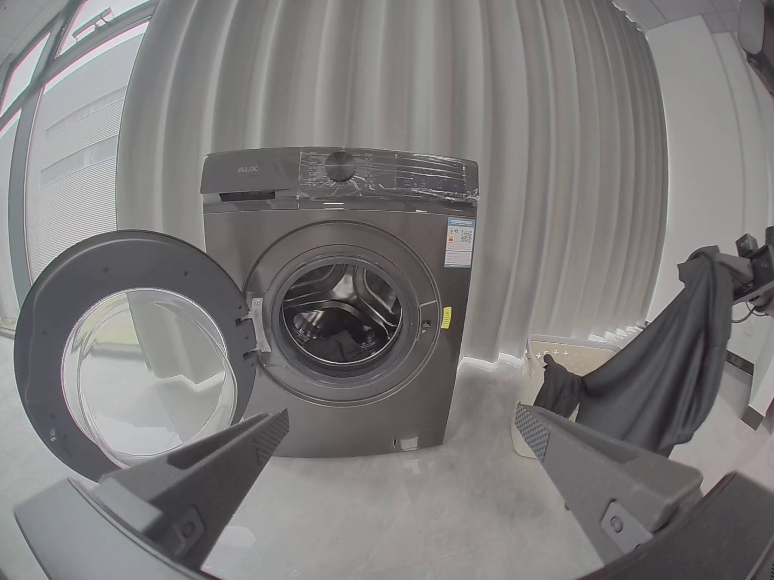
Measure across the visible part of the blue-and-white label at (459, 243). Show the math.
Actual size ≈ 10.8 cm
Edges: (457, 267), (462, 218)
Size in pixels = √((462 - 457)² + (267 - 218)²) = 49 px
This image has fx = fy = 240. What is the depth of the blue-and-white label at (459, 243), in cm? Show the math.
Distance from the camera = focal length · actual size / size in pixels = 240 · 10.8 / 49 = 52.9 cm
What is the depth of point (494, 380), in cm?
107.9
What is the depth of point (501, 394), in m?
0.976
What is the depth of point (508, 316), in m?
1.195
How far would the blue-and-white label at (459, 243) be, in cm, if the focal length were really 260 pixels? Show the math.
Distance from the camera = focal length · actual size / size in pixels = 260 · 10.8 / 49 = 57.3 cm
